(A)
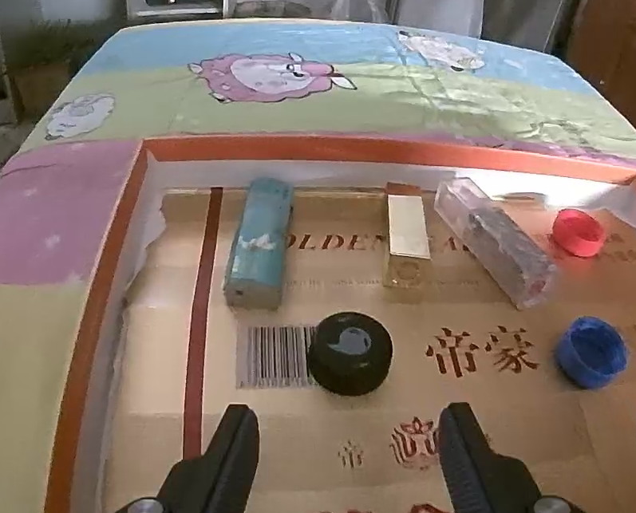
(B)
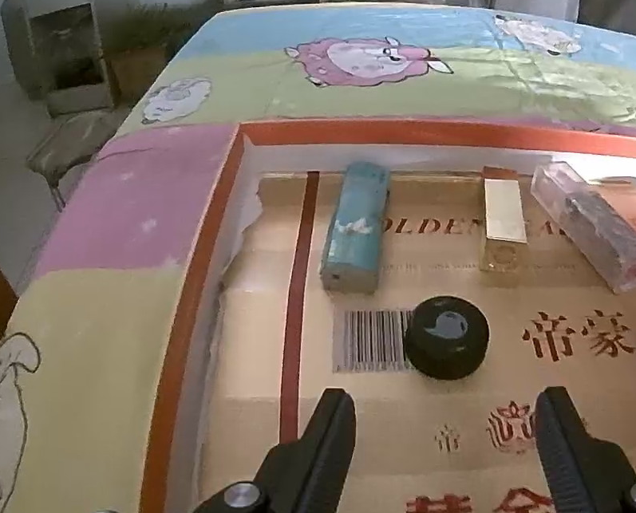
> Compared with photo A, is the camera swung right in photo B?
no
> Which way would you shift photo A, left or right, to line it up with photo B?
right
